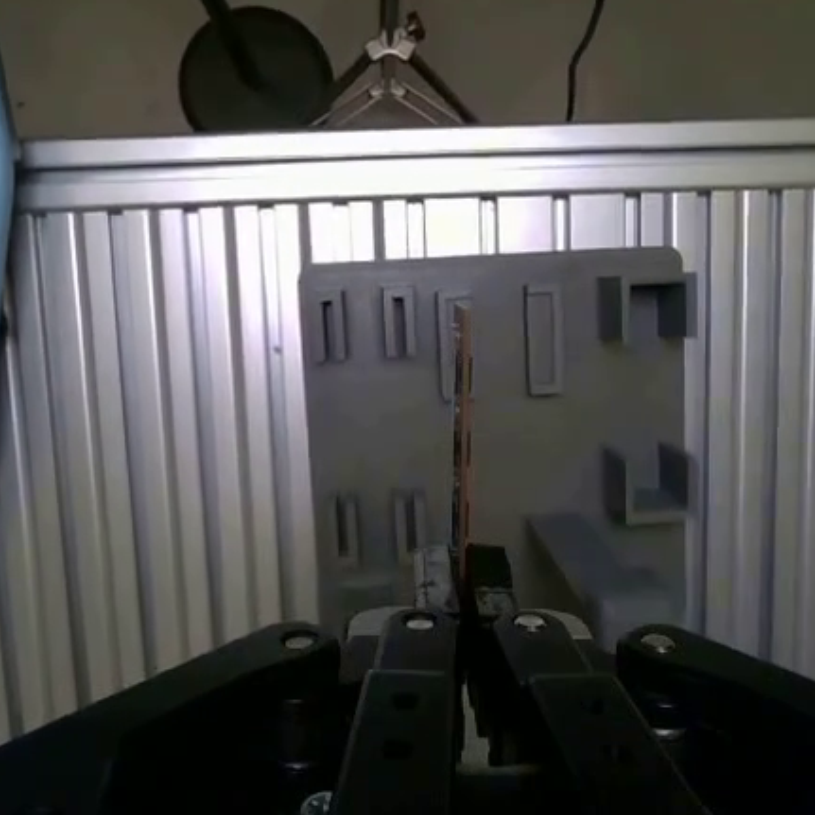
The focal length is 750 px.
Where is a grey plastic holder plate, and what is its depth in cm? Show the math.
Position in the image: (581, 329)
Edges: (311, 459), (681, 440)
Size in pixels = sqrt((681 - 311)^2 + (459 - 440)^2) = 370 px
Actual size ≈ 20.4 cm
Distance from the camera = focal length * actual size / size in pixels = 750 * 20.4 / 370 = 41.4 cm
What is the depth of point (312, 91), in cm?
113.4
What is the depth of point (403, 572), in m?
0.415
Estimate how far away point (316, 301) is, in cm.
37.9
